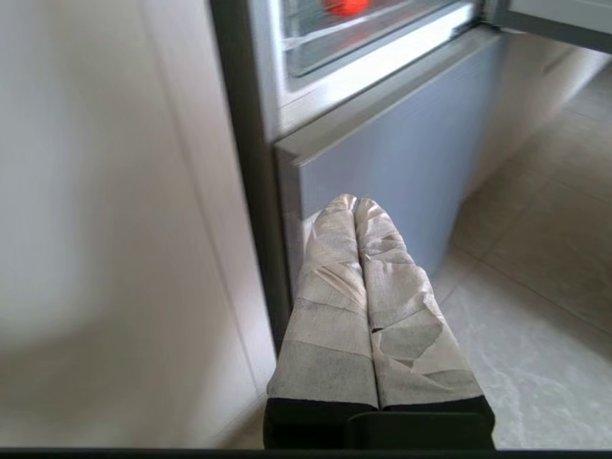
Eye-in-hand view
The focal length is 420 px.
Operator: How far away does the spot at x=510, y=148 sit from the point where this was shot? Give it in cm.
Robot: About 165.5 centimeters
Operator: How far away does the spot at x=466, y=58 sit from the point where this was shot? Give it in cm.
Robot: About 73.8 centimeters
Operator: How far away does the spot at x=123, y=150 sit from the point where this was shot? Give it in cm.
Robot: About 43.4 centimeters
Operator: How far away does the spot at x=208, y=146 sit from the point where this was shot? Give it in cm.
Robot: About 51.3 centimeters
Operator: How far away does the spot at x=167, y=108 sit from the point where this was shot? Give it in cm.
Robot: About 44.4 centimeters
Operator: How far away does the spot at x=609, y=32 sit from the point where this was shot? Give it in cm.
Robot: About 68.4 centimeters
